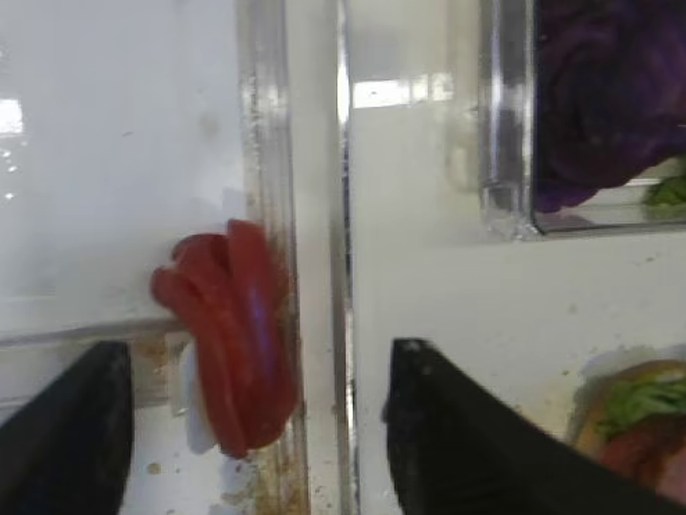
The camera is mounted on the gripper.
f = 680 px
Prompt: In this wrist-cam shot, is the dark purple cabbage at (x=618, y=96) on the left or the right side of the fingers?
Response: right

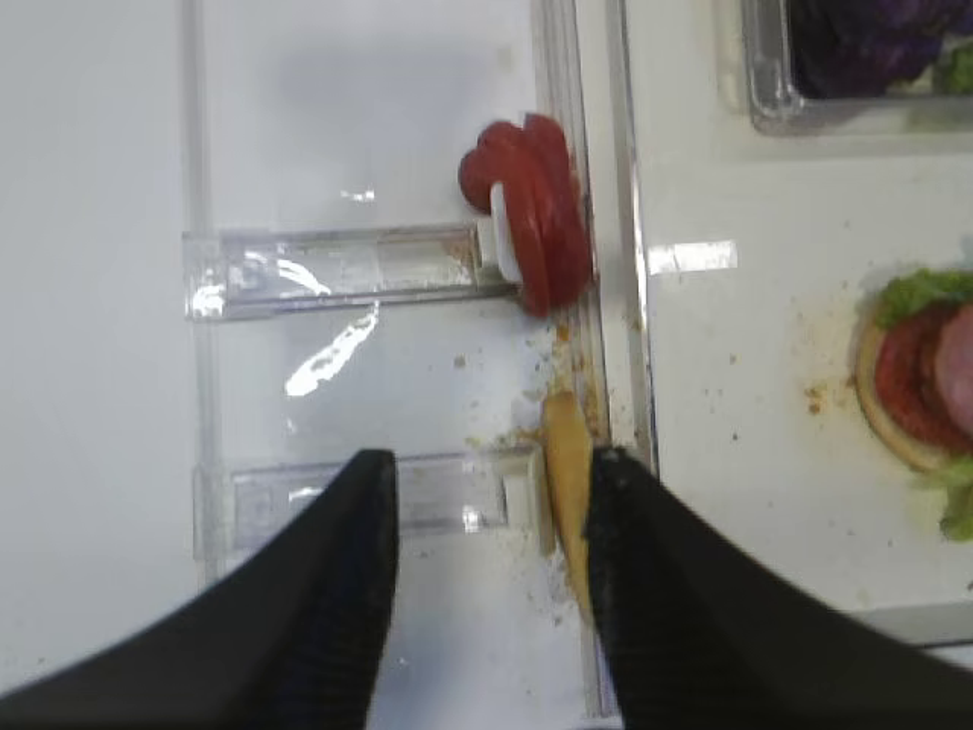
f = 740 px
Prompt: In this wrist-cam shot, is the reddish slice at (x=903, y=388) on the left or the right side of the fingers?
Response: right

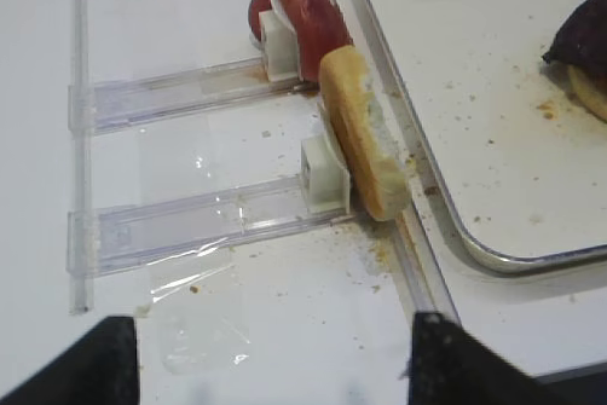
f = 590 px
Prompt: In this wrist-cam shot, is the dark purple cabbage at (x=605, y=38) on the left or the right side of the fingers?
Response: right

